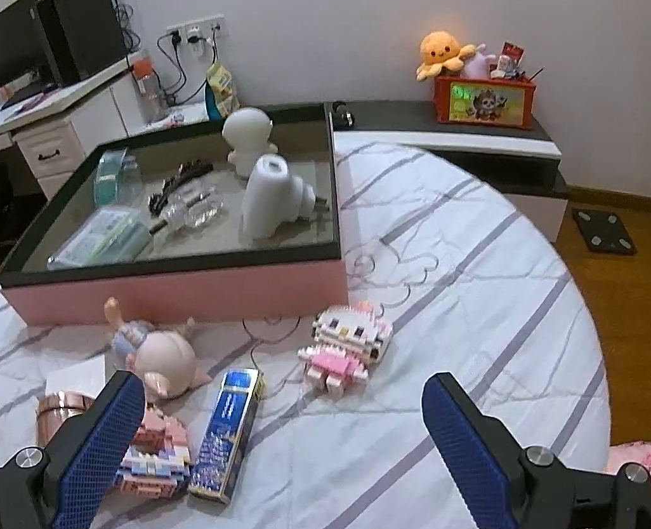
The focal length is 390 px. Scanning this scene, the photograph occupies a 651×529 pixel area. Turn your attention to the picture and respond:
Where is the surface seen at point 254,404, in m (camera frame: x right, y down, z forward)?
(-0.039, 0.078, 0.207)

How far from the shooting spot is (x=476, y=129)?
3.669ft

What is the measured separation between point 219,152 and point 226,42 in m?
1.12

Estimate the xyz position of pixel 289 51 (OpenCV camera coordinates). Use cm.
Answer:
(-11.1, -77.0, 126.3)

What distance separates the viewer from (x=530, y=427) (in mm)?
180

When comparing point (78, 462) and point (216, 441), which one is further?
point (216, 441)

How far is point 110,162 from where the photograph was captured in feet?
1.18

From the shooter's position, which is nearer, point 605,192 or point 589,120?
point 589,120

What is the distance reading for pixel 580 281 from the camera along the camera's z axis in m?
1.14

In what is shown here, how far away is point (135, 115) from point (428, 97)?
43.24 inches

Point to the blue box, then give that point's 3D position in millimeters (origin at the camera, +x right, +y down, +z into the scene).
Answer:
[224,437], at (-51, 91, 186)

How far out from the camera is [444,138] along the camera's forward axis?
1082 millimetres

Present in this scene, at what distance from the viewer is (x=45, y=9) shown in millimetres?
848

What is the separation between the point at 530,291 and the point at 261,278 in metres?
0.18

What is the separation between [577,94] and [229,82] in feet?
4.34

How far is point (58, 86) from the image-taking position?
1128mm

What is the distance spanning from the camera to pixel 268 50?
49.85 inches

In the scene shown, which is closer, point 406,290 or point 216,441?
point 216,441
